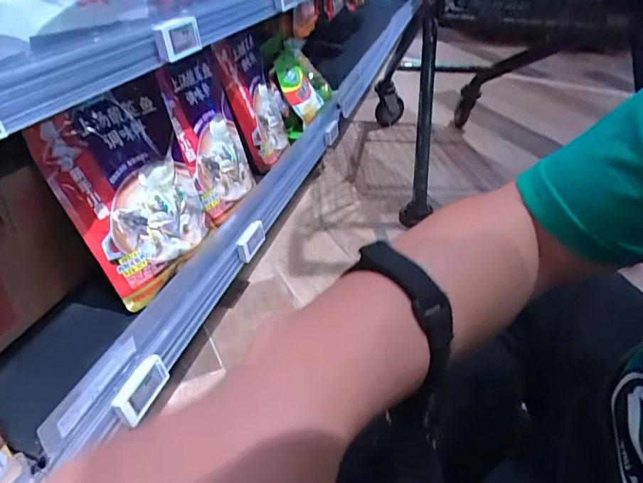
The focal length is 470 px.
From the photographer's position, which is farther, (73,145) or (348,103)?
(348,103)

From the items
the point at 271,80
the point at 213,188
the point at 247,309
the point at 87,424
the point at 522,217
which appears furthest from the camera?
the point at 271,80

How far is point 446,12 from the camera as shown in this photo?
781mm

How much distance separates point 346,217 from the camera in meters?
0.99

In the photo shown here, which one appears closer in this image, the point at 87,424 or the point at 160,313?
the point at 87,424

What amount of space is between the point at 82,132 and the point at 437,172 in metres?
0.79

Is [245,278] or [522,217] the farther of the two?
[245,278]

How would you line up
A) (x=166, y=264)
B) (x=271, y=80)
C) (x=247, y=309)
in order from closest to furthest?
(x=166, y=264) < (x=247, y=309) < (x=271, y=80)

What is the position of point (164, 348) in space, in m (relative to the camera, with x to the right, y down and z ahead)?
(-0.179, 0.121, 0.538)

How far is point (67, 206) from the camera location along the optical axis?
1.689 feet

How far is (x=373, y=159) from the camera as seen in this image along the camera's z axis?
1.18m

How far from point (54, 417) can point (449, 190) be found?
0.90 meters

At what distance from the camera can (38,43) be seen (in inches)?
15.28

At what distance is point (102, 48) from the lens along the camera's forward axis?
16.90 inches

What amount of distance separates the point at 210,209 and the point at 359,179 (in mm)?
508

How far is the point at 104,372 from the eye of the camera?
0.48m

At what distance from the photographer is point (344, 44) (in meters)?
1.44

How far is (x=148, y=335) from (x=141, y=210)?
0.15 metres

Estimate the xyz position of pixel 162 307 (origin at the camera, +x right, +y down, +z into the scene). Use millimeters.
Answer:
(-184, 76, 545)

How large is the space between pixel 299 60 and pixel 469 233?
82.8 centimetres

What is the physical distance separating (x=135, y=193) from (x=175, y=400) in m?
0.28

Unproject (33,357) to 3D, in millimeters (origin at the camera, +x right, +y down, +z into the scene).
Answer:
(-312, 126, 512)

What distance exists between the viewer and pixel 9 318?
0.50 metres
